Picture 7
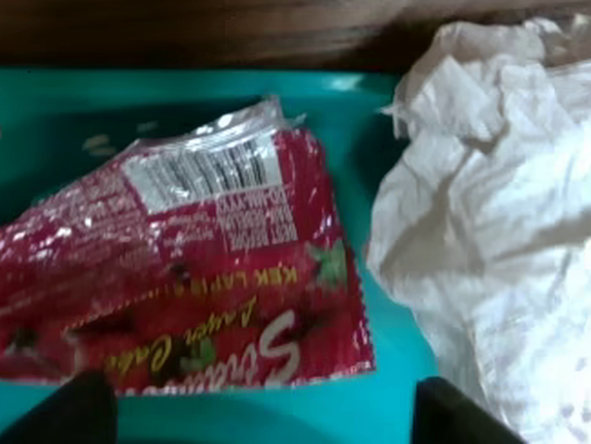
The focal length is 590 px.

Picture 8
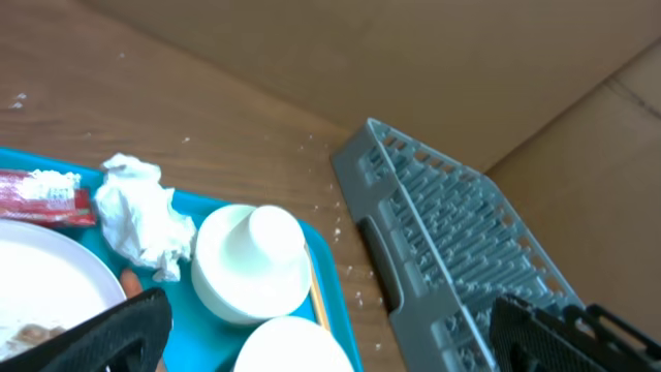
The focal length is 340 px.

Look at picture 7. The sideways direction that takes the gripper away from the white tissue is left.
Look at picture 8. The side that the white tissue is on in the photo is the left.
